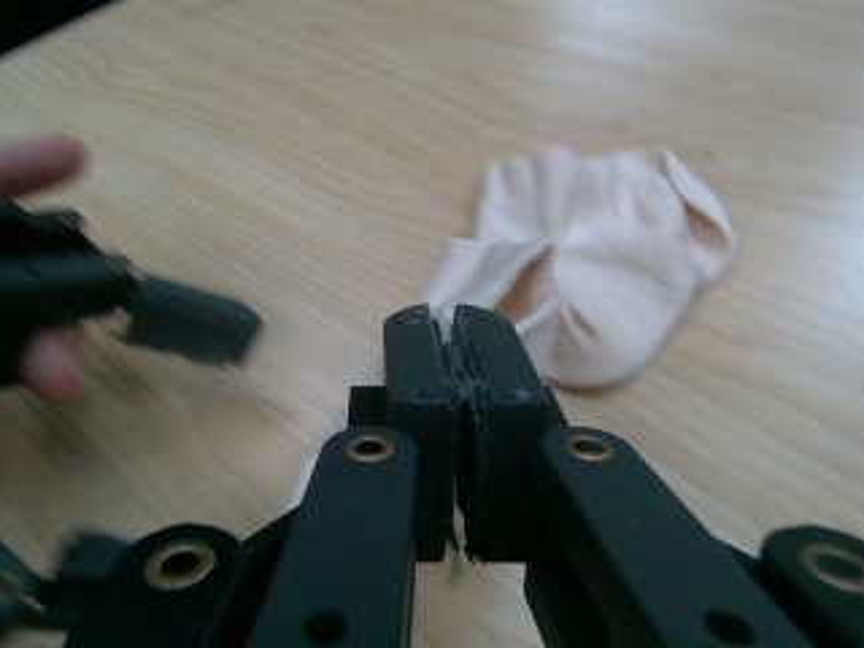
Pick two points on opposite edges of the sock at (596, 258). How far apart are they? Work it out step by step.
Real span ~ 9.2 cm
Endpoints: (485, 187), (685, 315)
Span in pixels = sqrt((685 - 485)**2 + (315 - 187)**2) = 237 px
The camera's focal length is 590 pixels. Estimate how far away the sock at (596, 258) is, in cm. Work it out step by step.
Distance from the camera = focal length * real span / span in pixels = 590 * 9.2 / 237 = 22.9 cm
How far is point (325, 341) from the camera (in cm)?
21.6
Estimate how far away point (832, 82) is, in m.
0.287
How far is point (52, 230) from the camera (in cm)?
17.2
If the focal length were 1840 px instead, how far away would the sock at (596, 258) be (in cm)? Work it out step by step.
Distance from the camera = focal length * real span / span in pixels = 1840 * 9.2 / 237 = 71.4 cm
